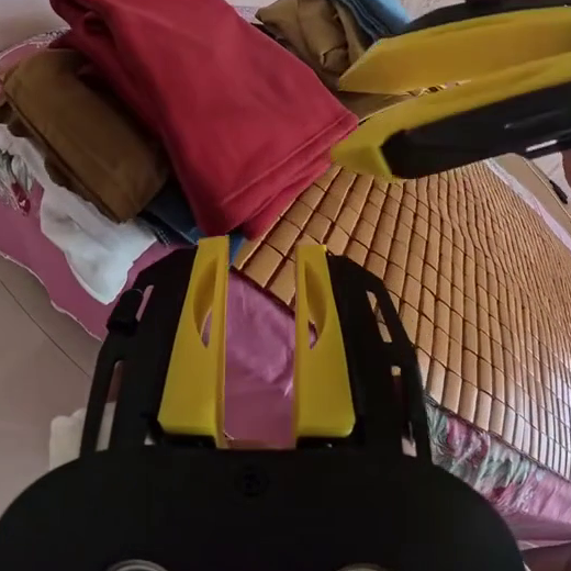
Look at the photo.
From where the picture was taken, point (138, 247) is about 23.1 centimetres away.
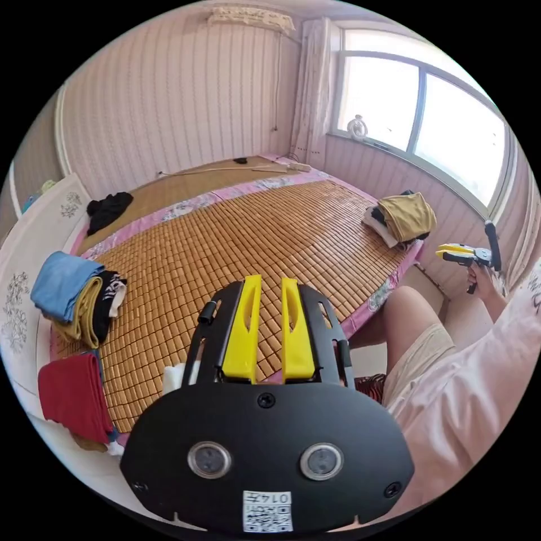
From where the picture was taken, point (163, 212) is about 77.4 centimetres away.
